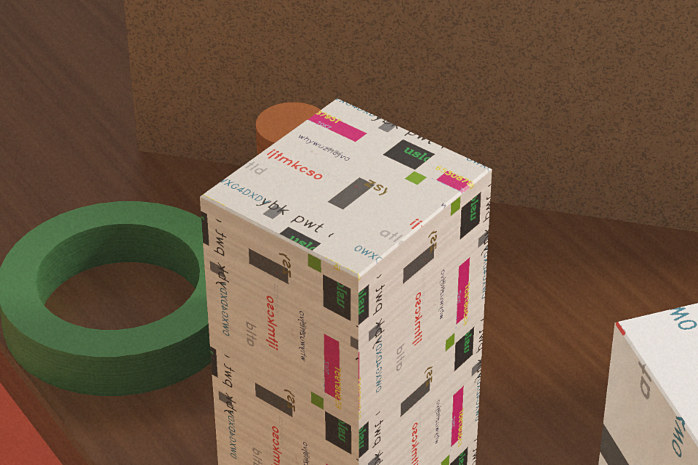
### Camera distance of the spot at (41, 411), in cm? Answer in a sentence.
By my estimate, the spot at (41, 411) is 84 cm from the camera.

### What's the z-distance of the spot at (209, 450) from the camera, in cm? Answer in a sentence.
The camera is separated from the spot at (209, 450) by 81 cm.

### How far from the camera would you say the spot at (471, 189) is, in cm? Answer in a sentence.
Seen from the camera, the spot at (471, 189) lies at a depth of 63 cm.

